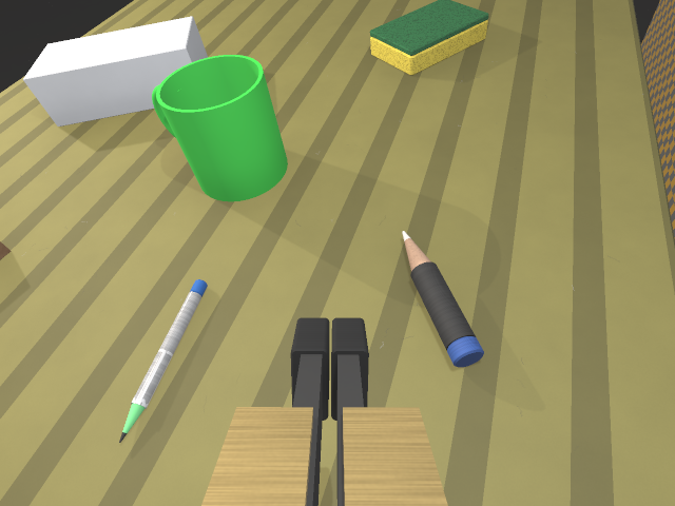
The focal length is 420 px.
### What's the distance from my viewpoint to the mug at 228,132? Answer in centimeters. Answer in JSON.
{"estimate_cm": 31.3}

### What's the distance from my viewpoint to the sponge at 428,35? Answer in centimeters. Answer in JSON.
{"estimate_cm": 45.3}

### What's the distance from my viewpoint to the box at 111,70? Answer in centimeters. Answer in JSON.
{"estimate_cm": 44.5}

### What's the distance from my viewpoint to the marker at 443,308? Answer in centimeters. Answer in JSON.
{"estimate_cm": 25.2}

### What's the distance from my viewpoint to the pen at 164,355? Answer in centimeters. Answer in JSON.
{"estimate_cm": 26.7}

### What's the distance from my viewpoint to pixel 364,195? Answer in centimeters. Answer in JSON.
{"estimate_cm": 34.9}

